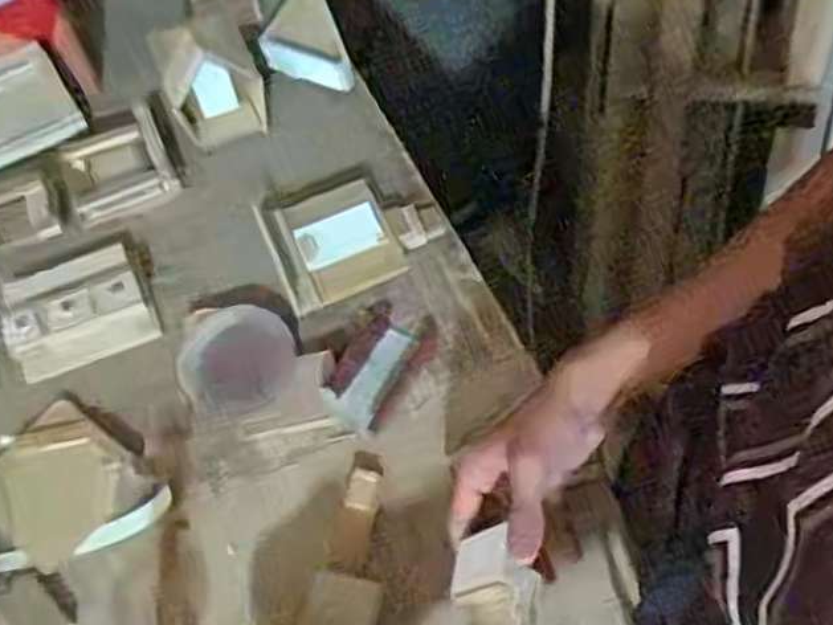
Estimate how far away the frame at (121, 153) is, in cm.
77.9
